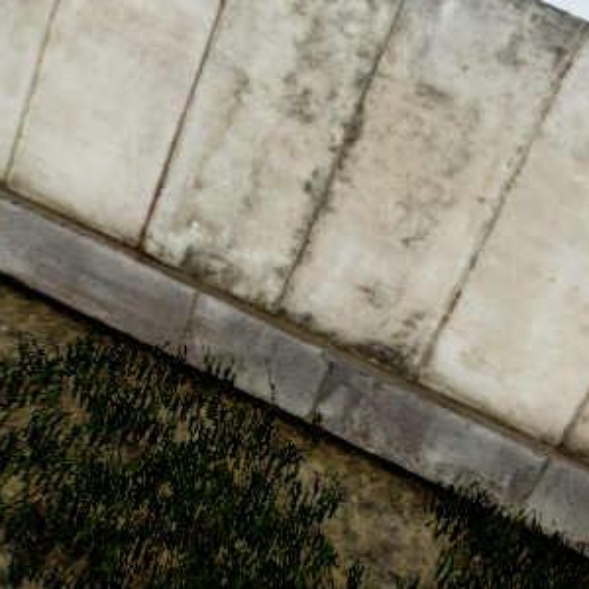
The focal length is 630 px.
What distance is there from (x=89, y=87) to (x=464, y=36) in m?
2.91

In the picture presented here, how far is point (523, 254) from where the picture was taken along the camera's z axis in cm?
442

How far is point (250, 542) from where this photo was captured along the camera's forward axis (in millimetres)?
4156

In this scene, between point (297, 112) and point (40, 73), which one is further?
point (40, 73)

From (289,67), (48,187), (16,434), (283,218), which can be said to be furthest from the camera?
(48,187)

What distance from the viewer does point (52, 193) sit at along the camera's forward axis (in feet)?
17.7

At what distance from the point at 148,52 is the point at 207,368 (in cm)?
253

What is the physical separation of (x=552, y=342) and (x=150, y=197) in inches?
131

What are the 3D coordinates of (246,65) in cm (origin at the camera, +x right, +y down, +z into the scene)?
(-34, -172, 461)

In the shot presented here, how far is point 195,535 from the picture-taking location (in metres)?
4.02

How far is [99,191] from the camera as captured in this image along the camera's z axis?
527 cm

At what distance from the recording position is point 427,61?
4216 millimetres

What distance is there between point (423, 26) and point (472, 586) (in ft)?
12.7

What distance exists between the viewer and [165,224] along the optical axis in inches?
204

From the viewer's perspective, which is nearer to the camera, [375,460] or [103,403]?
[103,403]

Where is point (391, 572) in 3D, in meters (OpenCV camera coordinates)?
(0.68, 1.82, 4.39)

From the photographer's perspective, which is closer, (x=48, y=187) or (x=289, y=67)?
(x=289, y=67)

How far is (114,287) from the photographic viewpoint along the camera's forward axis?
544cm

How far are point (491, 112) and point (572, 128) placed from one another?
1.88ft

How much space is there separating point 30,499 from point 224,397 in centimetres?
178

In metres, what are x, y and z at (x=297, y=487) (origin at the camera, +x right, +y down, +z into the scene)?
(0.06, 1.32, 4.62)

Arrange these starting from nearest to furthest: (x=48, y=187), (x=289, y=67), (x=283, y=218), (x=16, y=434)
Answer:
(x=16, y=434) → (x=289, y=67) → (x=283, y=218) → (x=48, y=187)

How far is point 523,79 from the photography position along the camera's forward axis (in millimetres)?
4059
